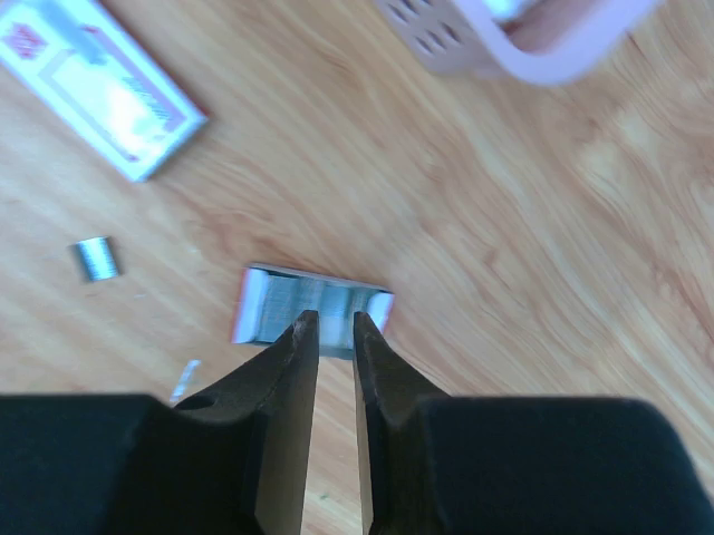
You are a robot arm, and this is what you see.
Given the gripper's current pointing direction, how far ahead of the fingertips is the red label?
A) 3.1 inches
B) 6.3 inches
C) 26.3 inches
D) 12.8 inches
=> A
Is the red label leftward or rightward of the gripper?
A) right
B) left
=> B
